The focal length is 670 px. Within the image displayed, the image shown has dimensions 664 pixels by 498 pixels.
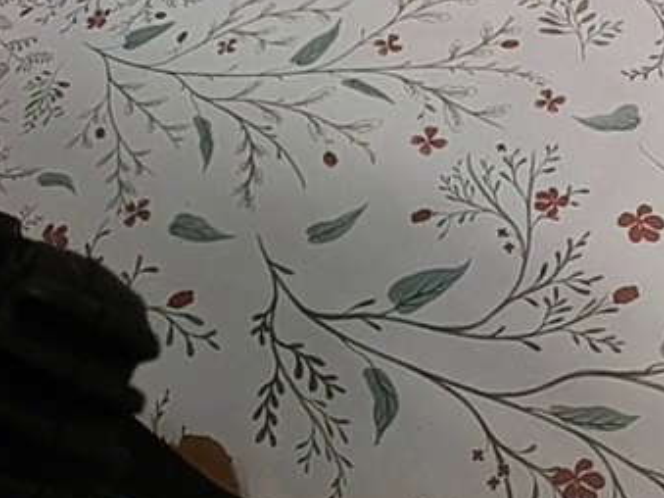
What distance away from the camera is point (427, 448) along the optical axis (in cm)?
21.2

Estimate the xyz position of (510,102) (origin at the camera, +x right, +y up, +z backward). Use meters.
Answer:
(0.075, 0.060, -0.270)

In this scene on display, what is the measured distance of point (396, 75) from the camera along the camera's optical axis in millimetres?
294

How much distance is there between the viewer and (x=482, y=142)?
0.866 ft

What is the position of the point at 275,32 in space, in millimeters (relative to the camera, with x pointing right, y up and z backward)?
(-29, 111, -331)

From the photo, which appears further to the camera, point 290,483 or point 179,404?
point 179,404

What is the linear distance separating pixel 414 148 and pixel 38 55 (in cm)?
25.6

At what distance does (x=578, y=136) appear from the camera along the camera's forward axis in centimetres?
25.4

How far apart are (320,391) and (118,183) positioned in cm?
14.7

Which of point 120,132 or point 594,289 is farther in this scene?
point 120,132

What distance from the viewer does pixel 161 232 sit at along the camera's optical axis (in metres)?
0.284

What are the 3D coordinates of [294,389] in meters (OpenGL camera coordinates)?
(-0.013, -0.050, -0.233)

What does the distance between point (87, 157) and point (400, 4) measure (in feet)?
0.577

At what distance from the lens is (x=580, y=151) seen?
9.84 inches

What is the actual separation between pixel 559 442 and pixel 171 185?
0.196 m

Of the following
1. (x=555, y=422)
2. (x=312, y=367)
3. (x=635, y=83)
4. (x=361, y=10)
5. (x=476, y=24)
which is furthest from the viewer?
(x=361, y=10)

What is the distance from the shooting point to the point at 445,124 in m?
0.274

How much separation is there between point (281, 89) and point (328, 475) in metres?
0.179

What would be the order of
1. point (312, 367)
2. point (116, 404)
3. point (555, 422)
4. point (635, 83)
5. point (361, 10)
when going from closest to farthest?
point (116, 404) → point (555, 422) → point (312, 367) → point (635, 83) → point (361, 10)

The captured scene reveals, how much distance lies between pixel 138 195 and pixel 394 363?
145 mm

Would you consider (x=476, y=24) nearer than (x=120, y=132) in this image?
Yes

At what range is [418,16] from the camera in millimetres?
309

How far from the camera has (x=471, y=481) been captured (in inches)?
7.98
